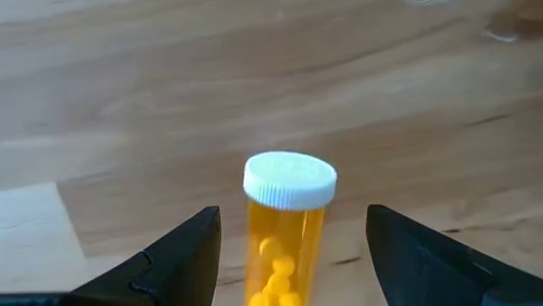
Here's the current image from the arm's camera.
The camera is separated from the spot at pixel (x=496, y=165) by 12.1 centimetres.
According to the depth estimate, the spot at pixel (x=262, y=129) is 11.6 centimetres from the camera.
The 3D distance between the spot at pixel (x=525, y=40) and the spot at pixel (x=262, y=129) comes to 8.6 centimetres.
